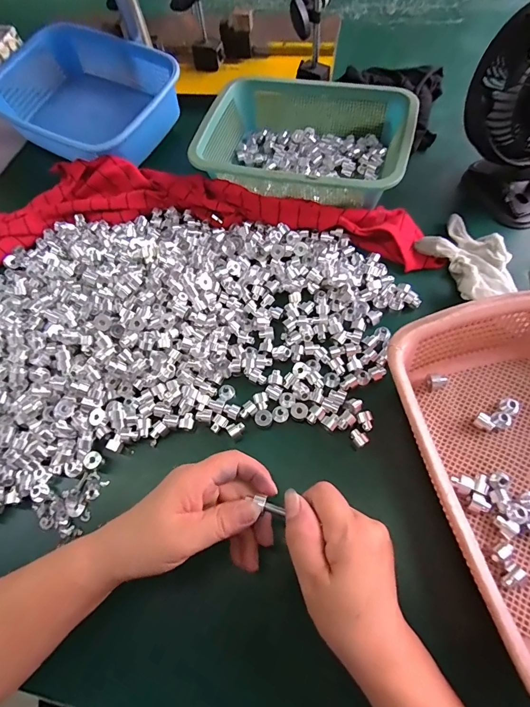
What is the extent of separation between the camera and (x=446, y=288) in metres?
0.450

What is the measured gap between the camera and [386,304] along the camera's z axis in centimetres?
43.7

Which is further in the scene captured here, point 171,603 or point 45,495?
point 45,495

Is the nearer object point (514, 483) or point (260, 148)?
point (514, 483)

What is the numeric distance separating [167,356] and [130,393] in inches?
2.22

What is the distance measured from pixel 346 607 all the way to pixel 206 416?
209 millimetres

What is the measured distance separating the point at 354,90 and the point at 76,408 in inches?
21.54

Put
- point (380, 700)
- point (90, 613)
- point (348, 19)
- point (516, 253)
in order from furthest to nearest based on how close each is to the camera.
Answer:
point (348, 19), point (516, 253), point (90, 613), point (380, 700)

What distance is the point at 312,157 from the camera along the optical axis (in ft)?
1.753

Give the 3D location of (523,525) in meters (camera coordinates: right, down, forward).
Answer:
(0.221, 0.148, 0.325)

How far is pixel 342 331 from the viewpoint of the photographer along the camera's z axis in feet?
1.380

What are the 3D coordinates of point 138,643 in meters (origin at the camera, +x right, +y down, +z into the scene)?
(-0.101, 0.232, 0.303)

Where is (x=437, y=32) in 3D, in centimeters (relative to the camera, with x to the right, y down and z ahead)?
(31.5, -58.8, 69.5)

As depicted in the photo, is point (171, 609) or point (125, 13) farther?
point (125, 13)

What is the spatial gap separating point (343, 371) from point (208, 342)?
148 millimetres

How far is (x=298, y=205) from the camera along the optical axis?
0.472 meters

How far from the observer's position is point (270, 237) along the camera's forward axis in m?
0.474

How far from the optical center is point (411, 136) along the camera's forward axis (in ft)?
1.512

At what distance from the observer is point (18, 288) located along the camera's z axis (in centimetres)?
44.5

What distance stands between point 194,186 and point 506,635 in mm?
538

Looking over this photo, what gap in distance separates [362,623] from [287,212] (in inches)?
16.62

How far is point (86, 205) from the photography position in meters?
0.522

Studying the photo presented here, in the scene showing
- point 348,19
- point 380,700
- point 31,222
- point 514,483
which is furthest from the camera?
point 348,19
